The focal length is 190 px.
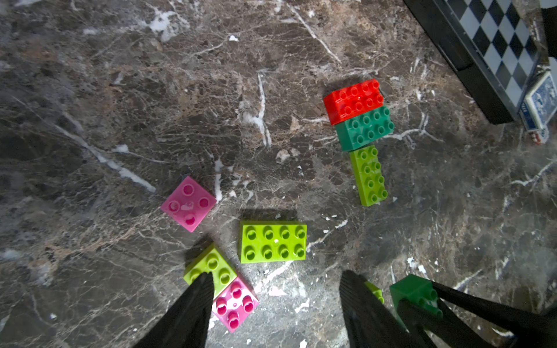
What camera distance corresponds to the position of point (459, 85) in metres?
0.308

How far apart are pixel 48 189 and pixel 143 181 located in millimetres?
62

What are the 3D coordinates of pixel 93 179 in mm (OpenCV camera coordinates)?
(-145, 8, 157)

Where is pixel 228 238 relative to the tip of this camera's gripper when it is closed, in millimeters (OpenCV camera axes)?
(-44, 12, 93)

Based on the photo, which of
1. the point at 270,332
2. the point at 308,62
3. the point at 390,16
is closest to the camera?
the point at 270,332

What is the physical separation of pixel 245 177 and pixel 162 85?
10.8 cm

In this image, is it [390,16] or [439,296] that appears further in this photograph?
[390,16]

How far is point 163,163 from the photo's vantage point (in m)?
0.173

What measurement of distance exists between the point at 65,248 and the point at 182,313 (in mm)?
152

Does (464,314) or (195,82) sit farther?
(464,314)

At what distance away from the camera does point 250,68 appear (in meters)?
0.203

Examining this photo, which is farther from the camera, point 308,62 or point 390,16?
point 390,16

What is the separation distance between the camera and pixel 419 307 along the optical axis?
0.159 meters

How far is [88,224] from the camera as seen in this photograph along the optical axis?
0.155 metres

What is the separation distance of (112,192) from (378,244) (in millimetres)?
285

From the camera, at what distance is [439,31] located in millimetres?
276

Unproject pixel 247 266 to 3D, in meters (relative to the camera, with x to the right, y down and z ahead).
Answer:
(-0.026, 0.089, 0.192)

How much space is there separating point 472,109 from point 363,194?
0.258 m

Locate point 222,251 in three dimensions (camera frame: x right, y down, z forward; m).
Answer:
(-0.048, 0.073, 0.186)

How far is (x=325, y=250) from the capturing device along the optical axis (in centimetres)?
22.0

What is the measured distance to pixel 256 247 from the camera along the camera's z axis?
0.580 feet

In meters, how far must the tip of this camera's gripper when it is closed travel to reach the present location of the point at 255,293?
0.120

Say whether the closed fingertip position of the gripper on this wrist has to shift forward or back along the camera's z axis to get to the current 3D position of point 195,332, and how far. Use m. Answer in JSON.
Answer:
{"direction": "back", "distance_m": 0.020}

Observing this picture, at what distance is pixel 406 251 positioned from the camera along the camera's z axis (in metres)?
0.257

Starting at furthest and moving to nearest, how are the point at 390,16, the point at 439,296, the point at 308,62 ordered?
the point at 390,16 → the point at 308,62 → the point at 439,296

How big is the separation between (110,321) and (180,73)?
20.4cm

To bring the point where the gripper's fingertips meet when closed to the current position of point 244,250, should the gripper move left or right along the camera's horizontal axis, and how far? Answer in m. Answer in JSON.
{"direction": "left", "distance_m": 0.026}
